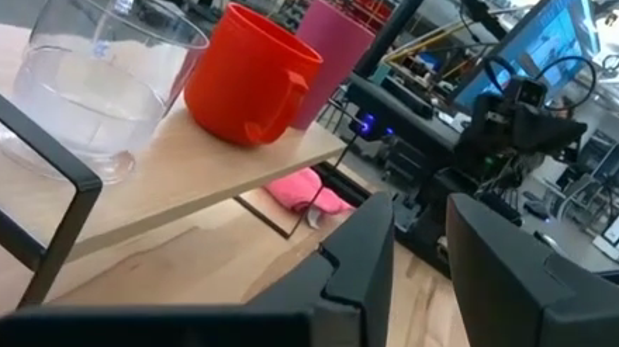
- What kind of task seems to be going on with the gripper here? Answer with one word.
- Tidying
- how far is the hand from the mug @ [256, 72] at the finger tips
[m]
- 0.267 m
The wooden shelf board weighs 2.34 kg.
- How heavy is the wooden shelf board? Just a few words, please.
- 2.34 kg
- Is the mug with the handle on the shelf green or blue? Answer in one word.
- Red
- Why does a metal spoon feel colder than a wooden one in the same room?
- Metal conducts heat away from your hand faster than wood does.
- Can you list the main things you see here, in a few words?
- Mug, cups, wooden shelf, pink cloth, robot arm, monitor
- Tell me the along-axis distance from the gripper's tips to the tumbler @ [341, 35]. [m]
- 0.401 m
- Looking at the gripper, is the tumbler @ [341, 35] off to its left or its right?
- left
